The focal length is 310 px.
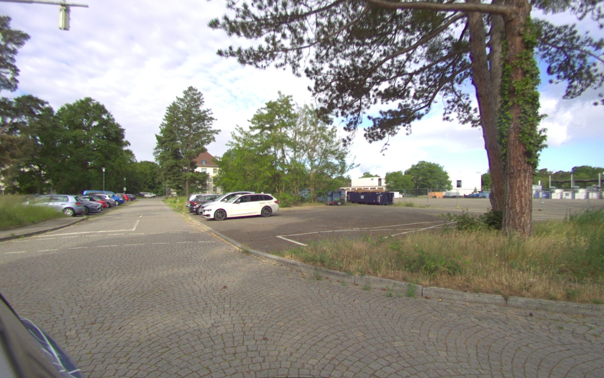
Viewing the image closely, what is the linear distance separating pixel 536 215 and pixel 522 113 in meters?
2.57

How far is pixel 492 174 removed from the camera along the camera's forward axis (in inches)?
382

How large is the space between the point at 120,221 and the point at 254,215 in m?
8.62

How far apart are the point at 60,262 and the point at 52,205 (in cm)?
1573

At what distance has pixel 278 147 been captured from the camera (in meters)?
26.0

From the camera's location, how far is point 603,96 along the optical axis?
1186cm

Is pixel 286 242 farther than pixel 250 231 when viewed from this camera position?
No

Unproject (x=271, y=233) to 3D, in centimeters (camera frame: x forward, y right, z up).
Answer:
(1236, -103, -175)

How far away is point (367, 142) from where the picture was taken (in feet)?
48.0

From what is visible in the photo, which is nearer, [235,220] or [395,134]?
[395,134]

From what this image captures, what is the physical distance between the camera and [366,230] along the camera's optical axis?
1253 centimetres

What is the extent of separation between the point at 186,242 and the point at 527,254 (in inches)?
371

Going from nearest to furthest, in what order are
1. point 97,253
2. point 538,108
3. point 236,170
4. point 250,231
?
point 538,108
point 97,253
point 250,231
point 236,170

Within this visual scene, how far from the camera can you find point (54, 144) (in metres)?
73.1

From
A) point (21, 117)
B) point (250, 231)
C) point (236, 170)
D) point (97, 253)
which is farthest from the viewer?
point (21, 117)

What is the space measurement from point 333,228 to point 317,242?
4.01m

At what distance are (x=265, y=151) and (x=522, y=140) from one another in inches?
840

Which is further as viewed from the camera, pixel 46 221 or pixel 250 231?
pixel 46 221

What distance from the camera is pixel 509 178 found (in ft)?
27.5

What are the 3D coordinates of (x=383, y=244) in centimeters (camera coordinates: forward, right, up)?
(890, 244, -156)

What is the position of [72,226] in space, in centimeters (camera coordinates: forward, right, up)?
(1617, -1160, -193)

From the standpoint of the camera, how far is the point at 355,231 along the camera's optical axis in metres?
12.1

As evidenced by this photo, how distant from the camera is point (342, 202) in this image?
32504 mm
